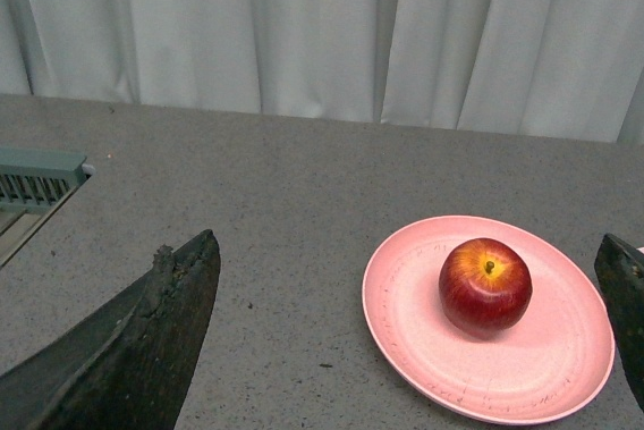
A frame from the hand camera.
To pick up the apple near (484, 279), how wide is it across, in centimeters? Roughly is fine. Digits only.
8
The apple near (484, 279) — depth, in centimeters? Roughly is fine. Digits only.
38
